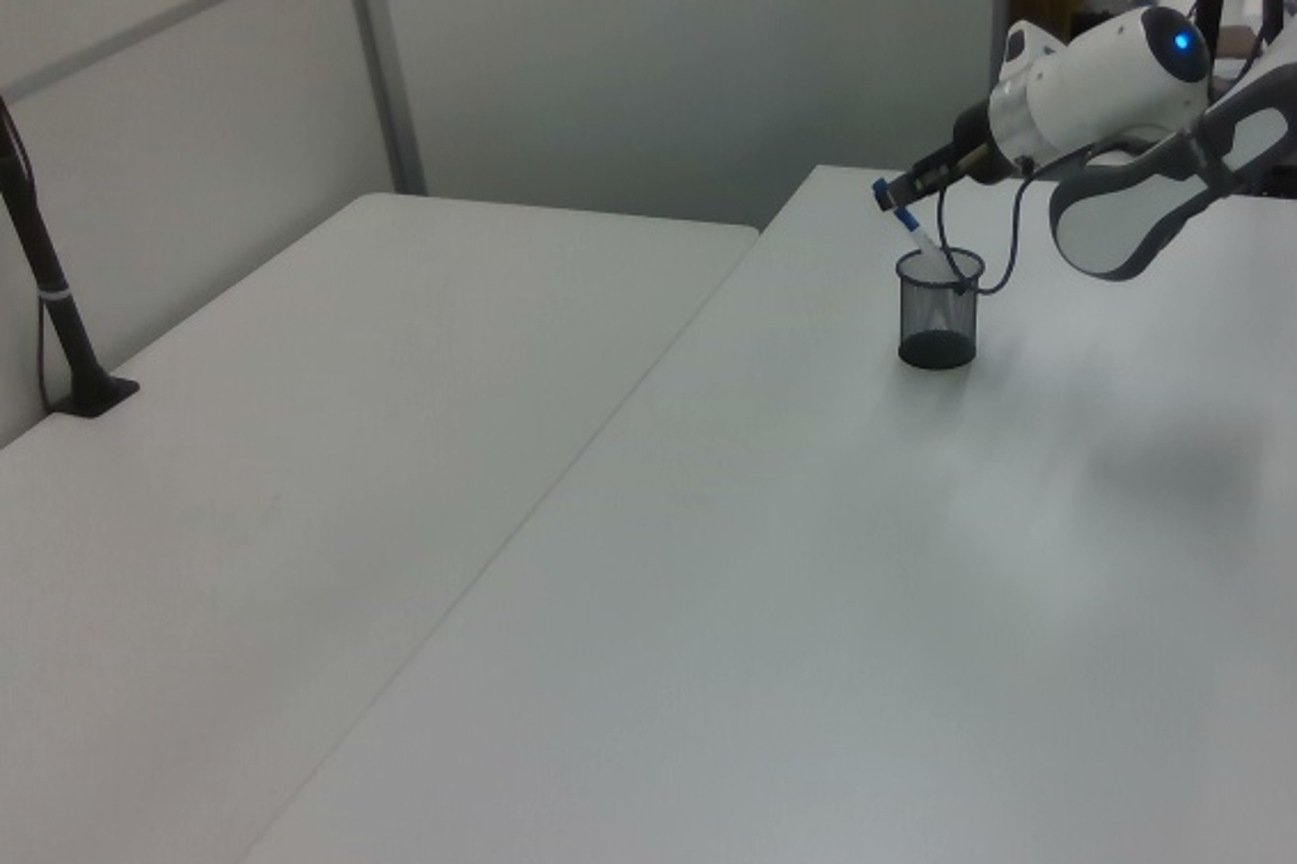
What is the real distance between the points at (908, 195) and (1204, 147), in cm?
33.2
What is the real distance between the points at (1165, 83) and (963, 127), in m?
0.21
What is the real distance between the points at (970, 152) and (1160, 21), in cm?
21.1
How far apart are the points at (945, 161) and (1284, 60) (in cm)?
35.8
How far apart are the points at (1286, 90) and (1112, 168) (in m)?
0.16
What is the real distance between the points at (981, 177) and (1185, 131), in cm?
25.7
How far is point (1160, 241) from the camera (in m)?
1.13
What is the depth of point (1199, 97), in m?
1.14
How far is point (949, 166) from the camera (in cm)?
130.6
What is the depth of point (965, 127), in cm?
128.2
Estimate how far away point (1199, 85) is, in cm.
113.5
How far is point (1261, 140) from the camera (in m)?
1.04
